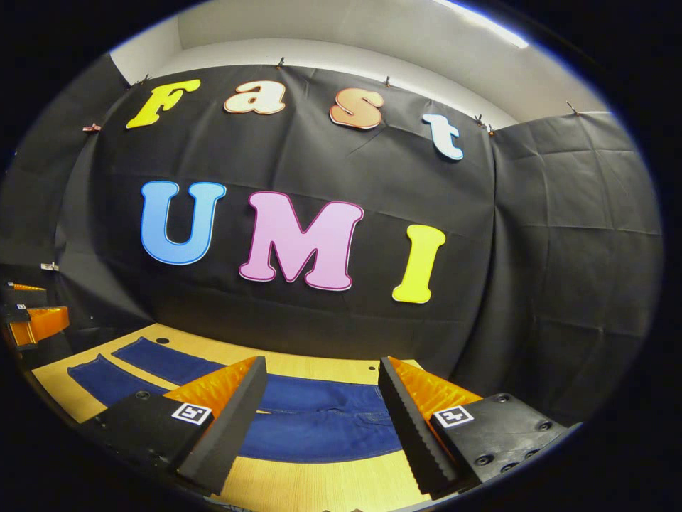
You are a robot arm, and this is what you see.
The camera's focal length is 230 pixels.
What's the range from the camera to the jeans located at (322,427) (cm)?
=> 36.9 cm.
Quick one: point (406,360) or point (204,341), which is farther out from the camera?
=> Point (406,360).
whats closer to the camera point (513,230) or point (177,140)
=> Point (177,140).
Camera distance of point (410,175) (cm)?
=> 77.1 cm.
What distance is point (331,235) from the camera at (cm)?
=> 71.2 cm.
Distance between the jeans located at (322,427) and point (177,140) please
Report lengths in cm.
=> 108.7 cm.
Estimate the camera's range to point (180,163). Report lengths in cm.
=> 58.1 cm.
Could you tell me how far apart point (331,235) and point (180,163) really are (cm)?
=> 61.0 cm.
